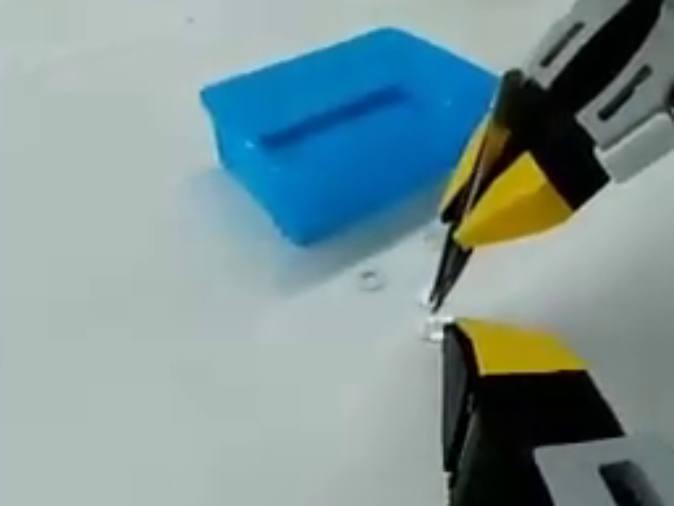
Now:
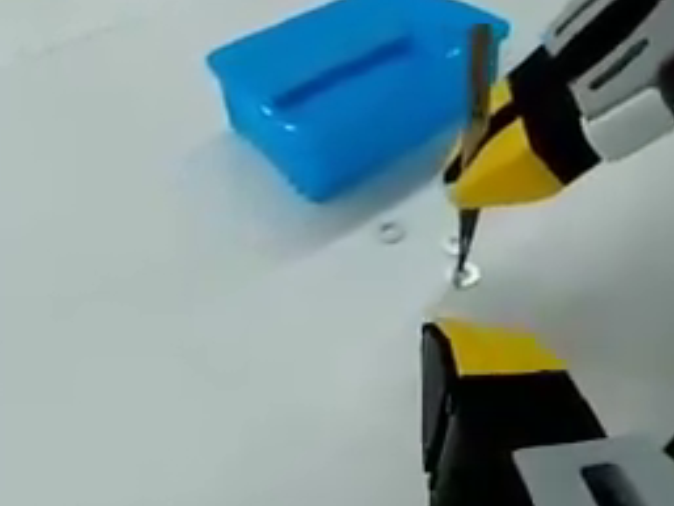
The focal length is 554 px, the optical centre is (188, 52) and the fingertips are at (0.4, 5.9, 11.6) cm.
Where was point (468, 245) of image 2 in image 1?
[442, 298]
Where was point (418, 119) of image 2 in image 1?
[403, 169]
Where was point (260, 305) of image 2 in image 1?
[240, 341]
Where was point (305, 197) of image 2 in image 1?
[290, 240]
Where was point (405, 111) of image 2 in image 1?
[391, 160]
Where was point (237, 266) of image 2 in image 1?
[219, 301]
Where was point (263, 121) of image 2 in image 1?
[252, 161]
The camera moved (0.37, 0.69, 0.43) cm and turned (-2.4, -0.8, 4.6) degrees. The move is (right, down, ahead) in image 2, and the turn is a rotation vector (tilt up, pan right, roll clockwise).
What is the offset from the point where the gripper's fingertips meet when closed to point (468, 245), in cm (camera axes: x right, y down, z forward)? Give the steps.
Match in image 1: (442, 298)
Lens distortion: too large to triangulate
Depth ≈ 22.0 cm
Right of the camera ≈ 12.8 cm
Down from the camera ≈ 8.8 cm
From the fingertips = (right, down, depth) - fingertips = (12.8, 8.8, 22.0) - (0.4, 5.9, 11.6) = (12.4, 2.9, 10.4) cm
If I closed now, would that point be between the fingertips? no
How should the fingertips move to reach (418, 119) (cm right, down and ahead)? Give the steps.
Match in image 1: (403, 169)
Lens distortion: too large to triangulate
Depth ≈ 30.0 cm
Right of the camera ≈ 13.3 cm
Down from the camera ≈ 3.9 cm
From the fingertips = (right, down, depth) - fingertips = (13.3, 3.9, 30.0) - (0.4, 5.9, 11.6) = (12.9, -2.0, 18.4) cm
If I closed now, would that point be between the fingertips? no
